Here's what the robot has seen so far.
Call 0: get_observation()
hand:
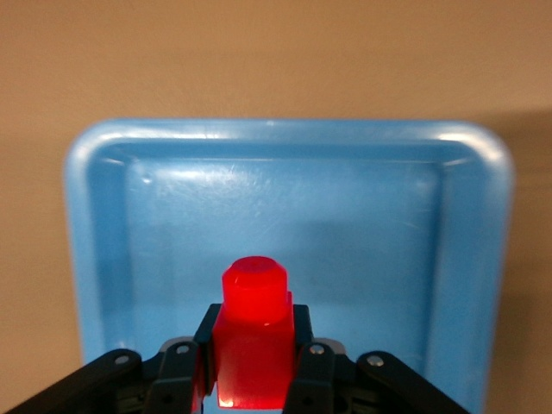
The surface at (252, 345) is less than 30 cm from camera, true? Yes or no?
yes

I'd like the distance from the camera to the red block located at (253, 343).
about 12.7 cm

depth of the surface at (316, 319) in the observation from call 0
about 24.1 cm

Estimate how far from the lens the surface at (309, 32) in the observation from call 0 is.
about 20.7 cm

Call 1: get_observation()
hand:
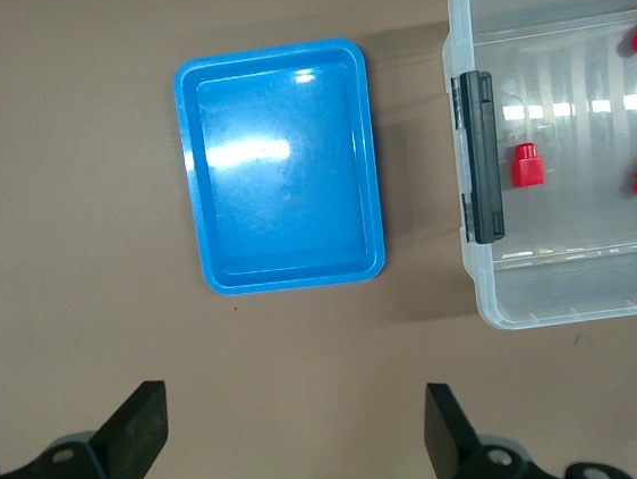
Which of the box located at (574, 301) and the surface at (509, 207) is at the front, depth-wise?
the box located at (574, 301)

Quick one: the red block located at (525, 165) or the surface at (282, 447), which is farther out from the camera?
the surface at (282, 447)

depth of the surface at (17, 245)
about 67.9 cm

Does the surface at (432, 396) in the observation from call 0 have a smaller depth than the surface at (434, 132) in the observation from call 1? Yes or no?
yes

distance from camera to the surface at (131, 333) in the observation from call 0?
about 24.0 cm

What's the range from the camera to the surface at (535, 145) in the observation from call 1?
about 61.6 cm

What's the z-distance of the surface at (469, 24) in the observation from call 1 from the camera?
about 44.6 cm

